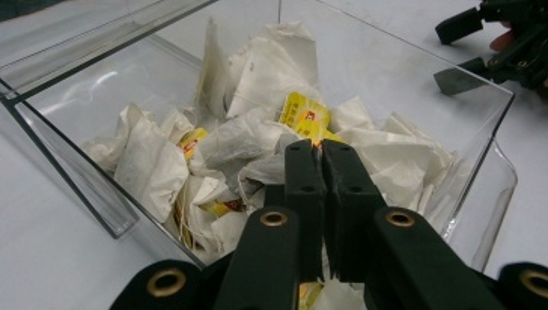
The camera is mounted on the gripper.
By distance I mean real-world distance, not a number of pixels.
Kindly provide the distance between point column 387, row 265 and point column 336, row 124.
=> 0.137 m
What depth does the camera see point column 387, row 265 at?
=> About 0.063 m from the camera.
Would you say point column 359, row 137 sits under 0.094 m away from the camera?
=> No.
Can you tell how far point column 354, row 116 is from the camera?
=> Looks like 0.193 m.
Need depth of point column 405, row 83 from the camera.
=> Roughly 0.178 m from the viewpoint.
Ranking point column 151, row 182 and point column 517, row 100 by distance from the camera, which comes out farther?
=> Point column 517, row 100, it's more distant.
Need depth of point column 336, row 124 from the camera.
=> Point column 336, row 124 sits about 0.193 m away.
